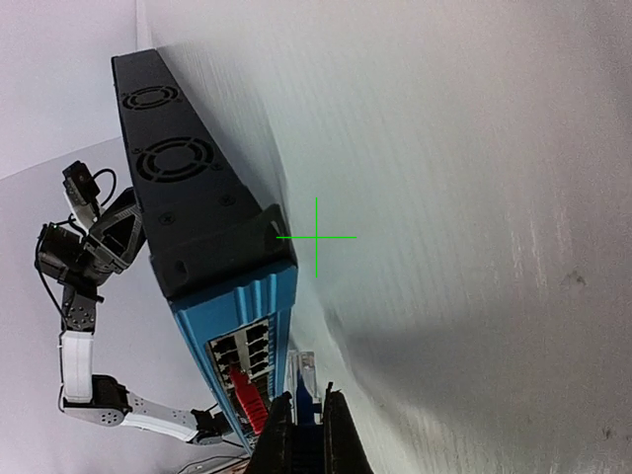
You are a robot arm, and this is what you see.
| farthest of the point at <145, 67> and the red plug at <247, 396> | The point at <145, 67>. |
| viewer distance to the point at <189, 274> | 9.7cm. |
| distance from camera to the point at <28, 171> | 71.9cm. |
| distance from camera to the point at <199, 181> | 13.5cm. |
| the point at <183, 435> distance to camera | 65.3cm. |
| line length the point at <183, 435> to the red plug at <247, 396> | 69.4cm. |
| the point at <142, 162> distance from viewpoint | 14.2cm. |
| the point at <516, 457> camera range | 4.6cm. |
